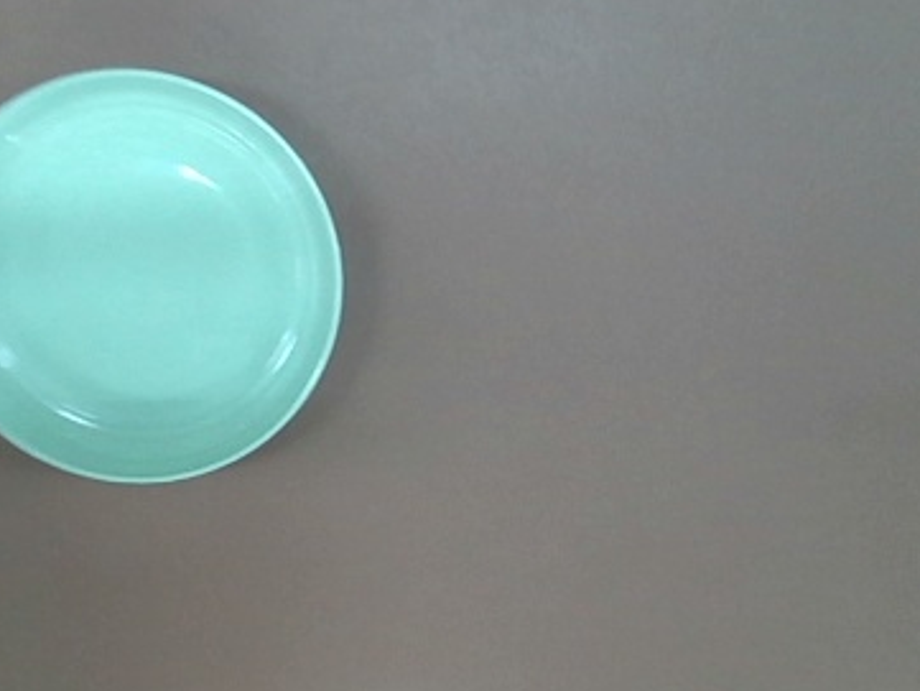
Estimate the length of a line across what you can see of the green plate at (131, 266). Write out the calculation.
Real span ≈ 19.7 cm
Edges: (129, 70), (129, 480)
Span in the image = 480 − 70 = 410 px
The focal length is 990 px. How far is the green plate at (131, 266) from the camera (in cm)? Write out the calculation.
Distance = focal length × real span / span in the image = 990 × 19.7 / 410 = 47.6 cm
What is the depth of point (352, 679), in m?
0.552
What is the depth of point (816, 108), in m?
0.480
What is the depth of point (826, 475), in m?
0.530
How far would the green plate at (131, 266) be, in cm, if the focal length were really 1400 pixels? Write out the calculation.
Distance = focal length × real span / span in the image = 1400 × 19.7 / 410 = 67.3 cm
